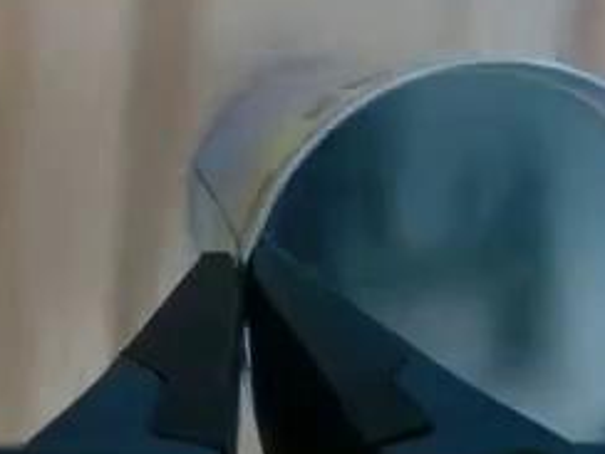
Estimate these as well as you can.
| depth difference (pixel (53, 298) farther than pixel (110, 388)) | 0.128 metres. |
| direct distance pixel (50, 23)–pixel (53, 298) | 0.068 metres. |
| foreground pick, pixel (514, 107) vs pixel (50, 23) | Pixel (514, 107). |
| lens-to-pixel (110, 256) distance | 0.198 metres. |
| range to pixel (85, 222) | 0.193 metres. |
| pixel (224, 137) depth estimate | 0.198 metres. |
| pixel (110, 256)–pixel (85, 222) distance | 0.011 metres. |
